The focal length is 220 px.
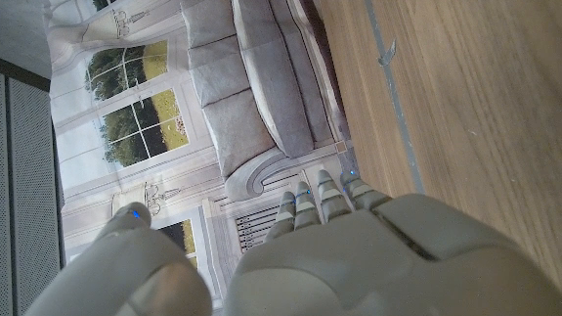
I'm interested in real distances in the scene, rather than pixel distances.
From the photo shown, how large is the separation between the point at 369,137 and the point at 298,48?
1.056ft

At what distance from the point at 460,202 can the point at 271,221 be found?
0.403 m

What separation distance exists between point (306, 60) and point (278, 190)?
32.6 cm

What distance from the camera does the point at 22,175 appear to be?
1.045m

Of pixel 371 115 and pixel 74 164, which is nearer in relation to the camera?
pixel 371 115

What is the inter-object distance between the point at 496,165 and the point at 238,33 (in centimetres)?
65.2

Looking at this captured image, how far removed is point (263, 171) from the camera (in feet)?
1.873

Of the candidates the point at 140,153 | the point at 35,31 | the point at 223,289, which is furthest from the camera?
the point at 35,31

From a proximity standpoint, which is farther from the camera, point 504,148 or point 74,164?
point 74,164

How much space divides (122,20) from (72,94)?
276 millimetres

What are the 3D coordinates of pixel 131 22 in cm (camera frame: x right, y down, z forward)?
(-49.4, -40.9, 73.0)

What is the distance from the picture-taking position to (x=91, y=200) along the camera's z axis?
622 mm

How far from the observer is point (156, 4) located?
0.721 meters

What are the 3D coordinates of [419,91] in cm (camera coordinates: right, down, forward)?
(14.7, -6.4, 23.9)

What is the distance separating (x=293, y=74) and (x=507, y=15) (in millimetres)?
479

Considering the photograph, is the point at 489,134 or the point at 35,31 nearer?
the point at 489,134

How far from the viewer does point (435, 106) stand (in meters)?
0.218

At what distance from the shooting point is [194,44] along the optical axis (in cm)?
66.2

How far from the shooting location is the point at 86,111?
25.15 inches

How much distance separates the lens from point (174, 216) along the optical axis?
1.884 ft

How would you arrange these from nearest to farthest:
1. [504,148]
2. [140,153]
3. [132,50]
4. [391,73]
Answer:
[504,148], [391,73], [140,153], [132,50]

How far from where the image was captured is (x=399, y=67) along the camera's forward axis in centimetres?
27.1

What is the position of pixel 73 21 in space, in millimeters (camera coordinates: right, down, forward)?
(-715, -431, 759)
